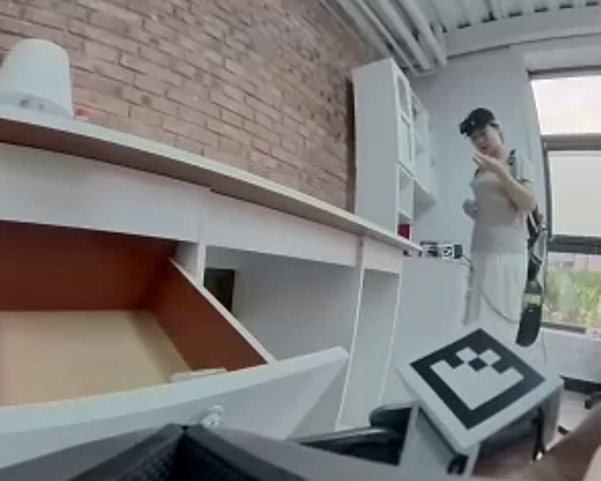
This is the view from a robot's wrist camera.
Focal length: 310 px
Input: How much distance separates the camera from point 198,467?
A: 0.080 m
B: 0.054 m
Output: A
Input: Does point 384,37 sit beyond the 2 m mark from the camera?
A: Yes
B: No
Output: A
Input: Estimate the camera's range to point 312,7.
A: 1.041 m
B: 1.737 m
C: 0.624 m
D: 2.899 m
Output: B
Input: Who is nearer to the camera, point 45,37 or point 233,243?
A: point 45,37
B: point 233,243
Output: B
